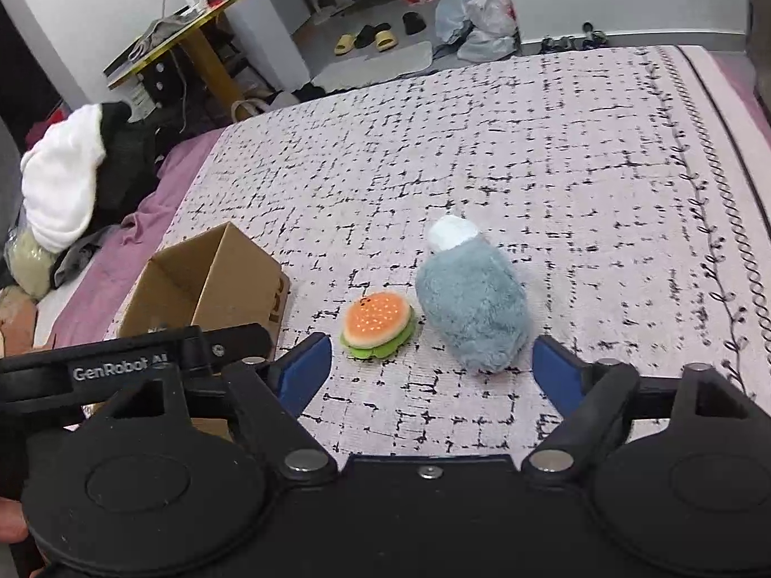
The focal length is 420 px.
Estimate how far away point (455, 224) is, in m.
0.384
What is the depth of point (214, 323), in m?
0.301
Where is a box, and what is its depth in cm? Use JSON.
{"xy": [217, 278], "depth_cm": 31.9}
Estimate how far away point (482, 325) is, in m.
0.269
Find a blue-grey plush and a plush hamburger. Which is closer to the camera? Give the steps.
Blue-grey plush: pixel (472, 299), depth ≈ 27.4 cm
Plush hamburger: pixel (379, 321), depth ≈ 32.6 cm
Depths: 27.4 < 32.6
Closer: blue-grey plush
